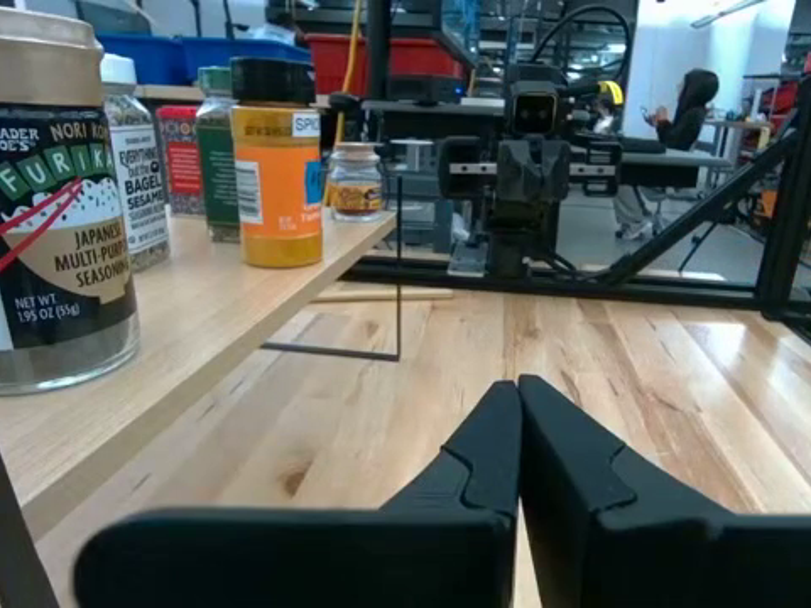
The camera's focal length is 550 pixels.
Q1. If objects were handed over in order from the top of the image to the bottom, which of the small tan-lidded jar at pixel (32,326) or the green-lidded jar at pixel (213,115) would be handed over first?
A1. the green-lidded jar

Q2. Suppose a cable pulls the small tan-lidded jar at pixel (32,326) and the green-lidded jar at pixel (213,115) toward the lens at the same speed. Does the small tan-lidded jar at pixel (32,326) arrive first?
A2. yes

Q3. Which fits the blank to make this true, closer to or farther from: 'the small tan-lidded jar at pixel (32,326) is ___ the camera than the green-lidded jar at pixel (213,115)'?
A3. closer to

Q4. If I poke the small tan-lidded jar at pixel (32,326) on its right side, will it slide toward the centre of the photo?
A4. no

